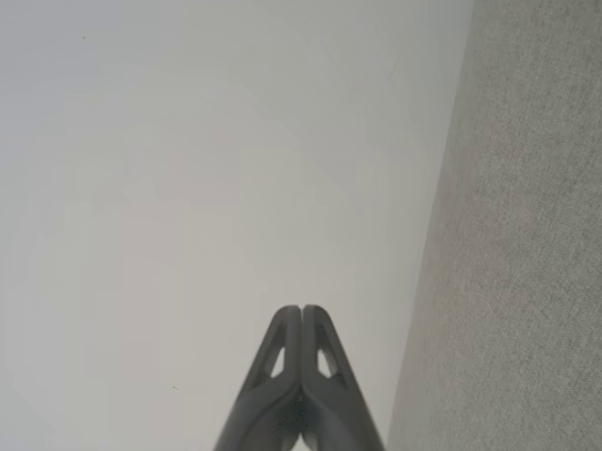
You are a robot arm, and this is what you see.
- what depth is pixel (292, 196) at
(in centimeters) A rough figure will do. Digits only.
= 55
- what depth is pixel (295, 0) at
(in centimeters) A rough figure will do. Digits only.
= 49
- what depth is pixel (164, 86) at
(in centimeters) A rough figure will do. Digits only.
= 49
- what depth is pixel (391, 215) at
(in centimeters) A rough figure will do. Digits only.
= 59
